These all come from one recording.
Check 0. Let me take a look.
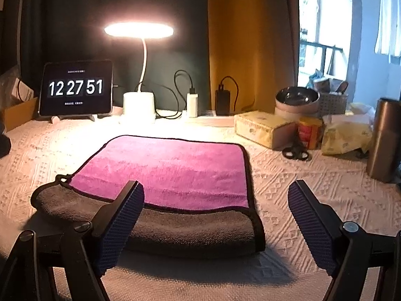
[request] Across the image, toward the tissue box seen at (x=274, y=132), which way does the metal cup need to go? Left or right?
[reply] Left
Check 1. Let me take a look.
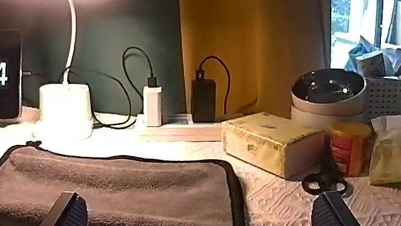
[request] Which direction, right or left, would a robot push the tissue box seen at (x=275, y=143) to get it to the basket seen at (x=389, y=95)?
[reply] Right
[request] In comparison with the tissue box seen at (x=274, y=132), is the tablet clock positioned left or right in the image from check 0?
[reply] Left
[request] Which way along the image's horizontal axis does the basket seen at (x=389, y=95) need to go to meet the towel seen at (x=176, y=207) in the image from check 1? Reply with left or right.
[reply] Left
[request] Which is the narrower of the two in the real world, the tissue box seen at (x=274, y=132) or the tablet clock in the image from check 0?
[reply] The tissue box
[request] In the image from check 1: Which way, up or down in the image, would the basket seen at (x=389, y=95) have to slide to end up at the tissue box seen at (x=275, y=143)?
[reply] Down
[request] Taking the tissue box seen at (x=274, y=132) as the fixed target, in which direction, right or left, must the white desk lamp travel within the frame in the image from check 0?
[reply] Right
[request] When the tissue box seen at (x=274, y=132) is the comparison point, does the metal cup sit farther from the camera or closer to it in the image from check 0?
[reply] Closer
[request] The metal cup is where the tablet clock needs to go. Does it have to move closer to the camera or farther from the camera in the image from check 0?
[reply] Closer
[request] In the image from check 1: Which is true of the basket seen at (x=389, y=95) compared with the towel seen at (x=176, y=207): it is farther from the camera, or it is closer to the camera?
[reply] Farther
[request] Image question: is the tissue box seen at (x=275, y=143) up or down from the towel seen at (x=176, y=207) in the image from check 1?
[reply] Up
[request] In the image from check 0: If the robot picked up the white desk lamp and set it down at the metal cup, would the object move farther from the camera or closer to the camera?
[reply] Closer
